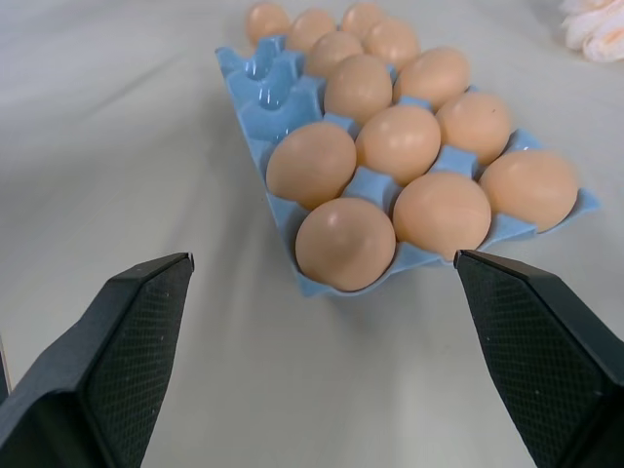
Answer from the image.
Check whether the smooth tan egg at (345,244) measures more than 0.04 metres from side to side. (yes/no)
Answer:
no
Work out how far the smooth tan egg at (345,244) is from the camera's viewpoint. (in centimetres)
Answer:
10.9 centimetres
